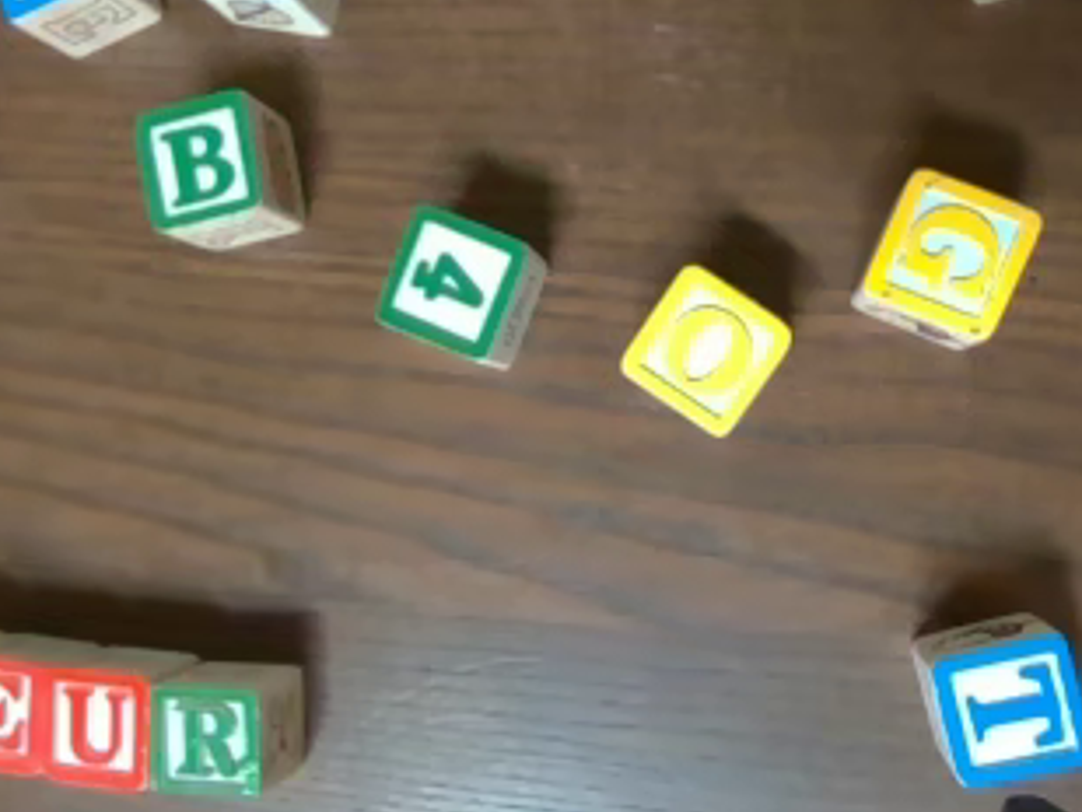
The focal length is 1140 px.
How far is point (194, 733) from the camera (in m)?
0.289
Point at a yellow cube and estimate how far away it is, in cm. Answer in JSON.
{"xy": [709, 344], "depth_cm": 25.9}
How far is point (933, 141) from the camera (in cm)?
27.6
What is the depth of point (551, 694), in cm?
30.2
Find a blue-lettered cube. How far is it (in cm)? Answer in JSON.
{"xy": [999, 673], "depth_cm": 25.1}
